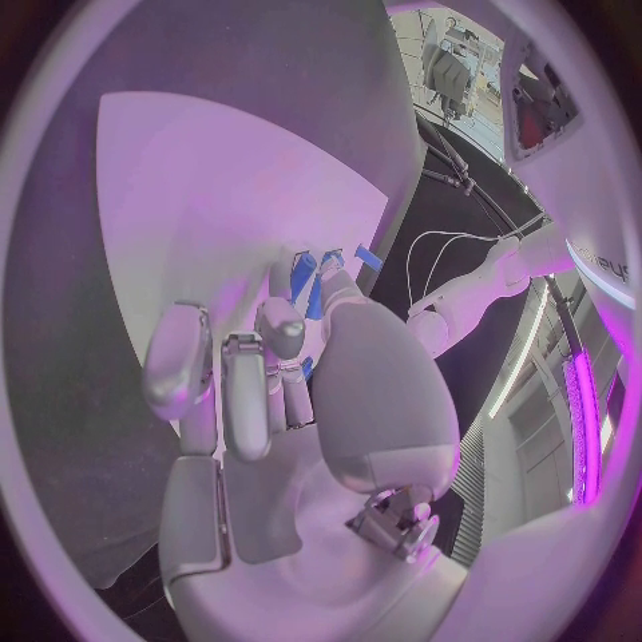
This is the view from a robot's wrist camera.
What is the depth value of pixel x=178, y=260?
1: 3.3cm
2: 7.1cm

2

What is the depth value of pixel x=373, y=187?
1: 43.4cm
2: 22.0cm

2

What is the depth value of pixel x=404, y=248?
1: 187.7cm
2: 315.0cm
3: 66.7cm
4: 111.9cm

3

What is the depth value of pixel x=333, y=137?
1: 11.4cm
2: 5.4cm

1

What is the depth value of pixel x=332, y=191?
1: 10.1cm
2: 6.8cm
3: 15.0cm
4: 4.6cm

3

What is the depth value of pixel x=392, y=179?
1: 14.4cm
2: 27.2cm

2

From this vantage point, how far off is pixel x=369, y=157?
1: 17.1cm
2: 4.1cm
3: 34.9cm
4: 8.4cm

1

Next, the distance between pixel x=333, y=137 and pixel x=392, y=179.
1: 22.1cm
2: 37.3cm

1

